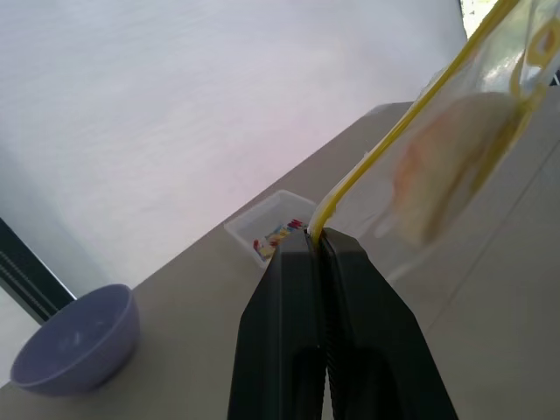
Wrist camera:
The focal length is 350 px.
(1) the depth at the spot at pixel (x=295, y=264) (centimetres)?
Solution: ~7.5 centimetres
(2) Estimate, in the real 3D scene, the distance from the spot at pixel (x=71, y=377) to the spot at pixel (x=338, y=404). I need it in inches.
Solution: ~15.4 inches
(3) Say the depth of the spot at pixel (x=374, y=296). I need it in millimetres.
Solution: ~67 millimetres
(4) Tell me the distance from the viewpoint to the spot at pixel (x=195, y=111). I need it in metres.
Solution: ~0.738 metres
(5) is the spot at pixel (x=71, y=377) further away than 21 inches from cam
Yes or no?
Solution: No
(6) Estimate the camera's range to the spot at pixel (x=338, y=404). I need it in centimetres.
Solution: ~6.9 centimetres
